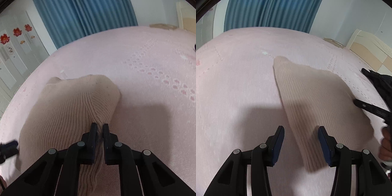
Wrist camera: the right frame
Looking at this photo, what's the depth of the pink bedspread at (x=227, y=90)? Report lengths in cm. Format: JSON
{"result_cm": 20.6}

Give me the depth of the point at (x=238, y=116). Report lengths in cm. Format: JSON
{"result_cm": 16.9}

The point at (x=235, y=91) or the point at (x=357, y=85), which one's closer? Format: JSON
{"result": "point at (x=235, y=91)"}

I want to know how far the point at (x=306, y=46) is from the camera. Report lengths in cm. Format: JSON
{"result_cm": 60.5}

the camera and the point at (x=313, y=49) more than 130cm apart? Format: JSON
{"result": false}

